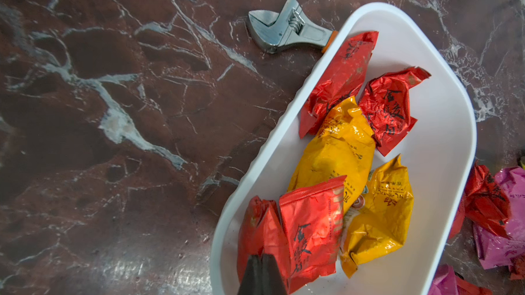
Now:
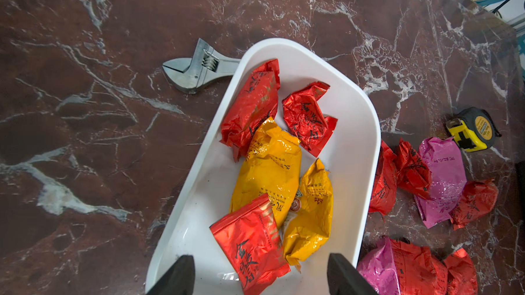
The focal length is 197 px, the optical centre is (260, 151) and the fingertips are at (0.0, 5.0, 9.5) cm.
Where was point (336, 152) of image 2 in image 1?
[406, 158]
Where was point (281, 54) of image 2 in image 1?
[384, 27]
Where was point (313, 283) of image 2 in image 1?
[360, 292]
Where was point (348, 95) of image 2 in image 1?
[443, 92]
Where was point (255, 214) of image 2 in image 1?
[326, 196]
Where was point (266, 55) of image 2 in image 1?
[368, 24]
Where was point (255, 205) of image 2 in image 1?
[329, 186]
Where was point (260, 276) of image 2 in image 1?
[305, 269]
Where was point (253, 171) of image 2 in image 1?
[328, 150]
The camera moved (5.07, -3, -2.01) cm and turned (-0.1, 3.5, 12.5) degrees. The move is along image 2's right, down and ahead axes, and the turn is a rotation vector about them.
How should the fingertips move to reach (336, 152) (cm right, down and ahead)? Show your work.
In image 1: (406, 158)
Lens distortion: small
Without the rotation = (406, 158) rotated by (0.1, -3.5, -12.5) degrees = (386, 128)
Shift in x = 386 - 336 = 50 px
Pixels from centre = 386 - 260 = 126 px
Depth = (focal length * move right - pixels from centre * move ahead) / shift = (197 * 5.07 - 126 * (-2.01)) / 50 = (998.79 - (-253.26)) / 50 = 1252.05 / 50 = 25.0 cm
Right of the camera = (x - centre x) * depth / focal length = (336 - 260) * 25.0 / 197 = 9.6 cm
Down from the camera = (y - centre y) * depth / focal length = (152 - 151) * 25.0 / 197 = 0.1 cm
From the fingertips = (right, down, depth) - fingertips = (9.6, 0.1, 25.0) - (0.0, 5.0, 9.5) = (9.6, -4.9, 15.5) cm
If I closed now, would that point be between the fingertips? no
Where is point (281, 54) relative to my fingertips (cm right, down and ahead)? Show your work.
In image 1: (384, 27)
Lens distortion: small
Without the rotation = (384, 27) rotated by (0.1, -3.5, -12.5) degrees = (340, 8)
Shift in x = 340 - 281 = 59 px
Pixels from centre = 340 - 260 = 80 px
Depth = (focal length * move right - pixels from centre * move ahead) / shift = (197 * 5.07 - 80 * (-2.01)) / 59 = (998.79 - (-160.8)) / 59 = 1159.59 / 59 = 19.7 cm
Right of the camera: about 2.1 cm
Down from the camera: about -9.1 cm
From the fingertips = (right, down, depth) - fingertips = (2.1, -9.1, 19.7) - (0.0, 5.0, 9.5) = (2.1, -14.1, 10.2) cm
If I closed now, would that point be between the fingertips? no
